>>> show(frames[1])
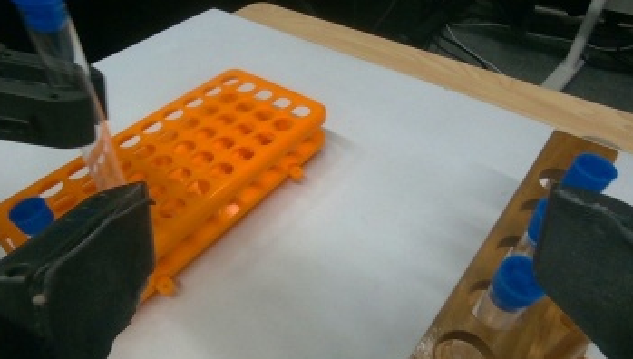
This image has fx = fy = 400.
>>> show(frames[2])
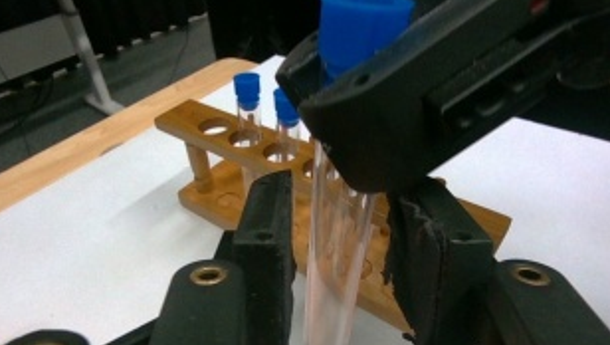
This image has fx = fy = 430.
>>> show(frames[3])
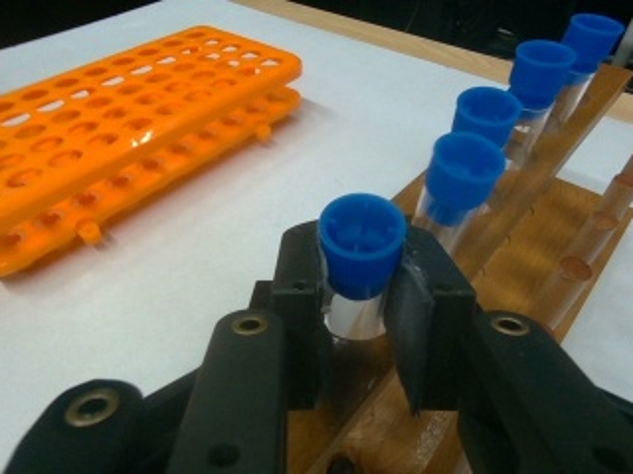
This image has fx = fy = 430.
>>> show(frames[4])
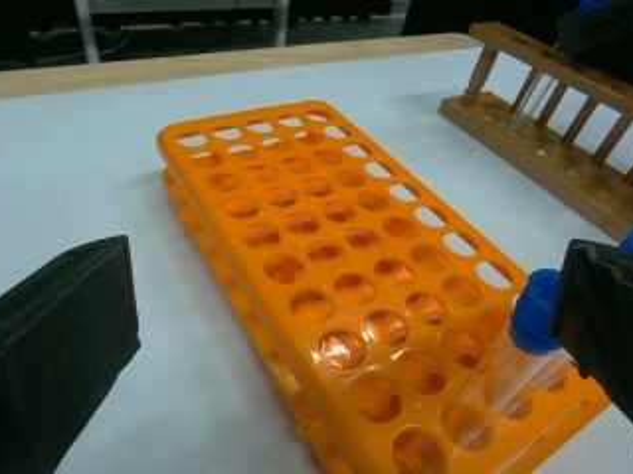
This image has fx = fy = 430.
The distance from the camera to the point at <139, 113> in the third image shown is 263 millimeters.
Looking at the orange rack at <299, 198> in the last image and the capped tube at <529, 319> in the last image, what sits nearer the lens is the capped tube.
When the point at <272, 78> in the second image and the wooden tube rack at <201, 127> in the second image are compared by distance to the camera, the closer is the wooden tube rack at <201, 127> in the second image.
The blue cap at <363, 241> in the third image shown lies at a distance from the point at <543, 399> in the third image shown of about 46 millimeters.
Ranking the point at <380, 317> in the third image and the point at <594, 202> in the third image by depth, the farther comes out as the point at <594, 202> in the third image.
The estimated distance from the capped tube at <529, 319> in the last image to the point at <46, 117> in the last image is 363 millimeters.
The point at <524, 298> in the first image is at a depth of 136 millimeters.
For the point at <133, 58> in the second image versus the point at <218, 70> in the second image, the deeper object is the point at <133, 58> in the second image.
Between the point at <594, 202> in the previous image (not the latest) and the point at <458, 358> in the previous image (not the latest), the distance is 218 millimeters.
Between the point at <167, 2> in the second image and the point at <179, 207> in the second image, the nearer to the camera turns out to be the point at <179, 207> in the second image.
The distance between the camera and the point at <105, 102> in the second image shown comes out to 1764 millimeters.
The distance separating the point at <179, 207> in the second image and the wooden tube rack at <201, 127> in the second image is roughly 91 millimeters.
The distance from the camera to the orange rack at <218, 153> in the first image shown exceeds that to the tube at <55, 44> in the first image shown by 168 millimeters.
